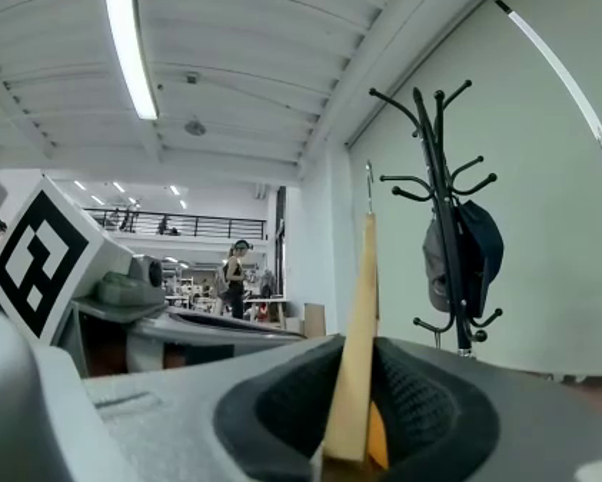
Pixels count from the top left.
Camera distance of the stand at [443, 195]?
[A] 43 centimeters [B] 27 centimeters
A
I need to know if the spot at [318, 319] is closer than 97 centimeters to the camera.
[A] Yes [B] No
B
Which is farther out, the spot at [539, 256] or the spot at [236, 150]?
[A] the spot at [236, 150] [B] the spot at [539, 256]
A
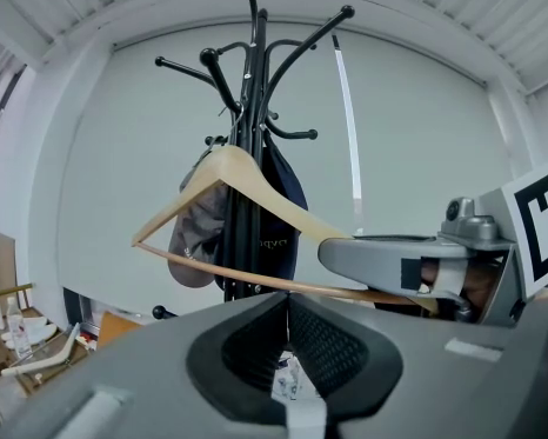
Camera distance of the grey cap at [196, 228]?
[A] 9 centimeters [B] 19 centimeters [C] 28 centimeters [D] 13 centimeters
C
I need to know if the spot at [225, 131] is closer than 190 centimeters to the camera.
[A] Yes [B] No
A
Which is farther out, the spot at [226, 251] or the spot at [275, 67]?
[A] the spot at [275, 67] [B] the spot at [226, 251]
A
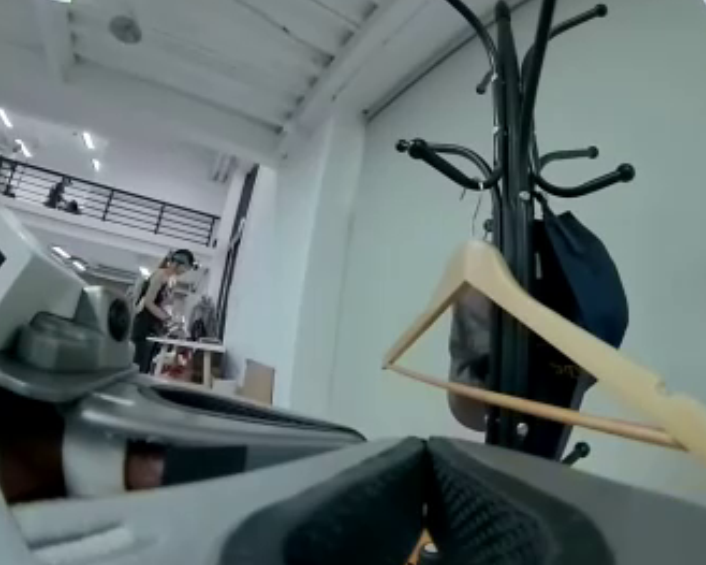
Camera distance of the spot at [284, 172]?
[A] 970 centimeters [B] 140 centimeters [C] 267 centimeters [D] 509 centimeters
C
I need to know if the spot at [468, 112] is closer than 300 centimeters to the camera.
[A] Yes [B] No
A
Which is farther out, the spot at [273, 125] or the spot at [355, 117]?
[A] the spot at [273, 125] [B] the spot at [355, 117]
A
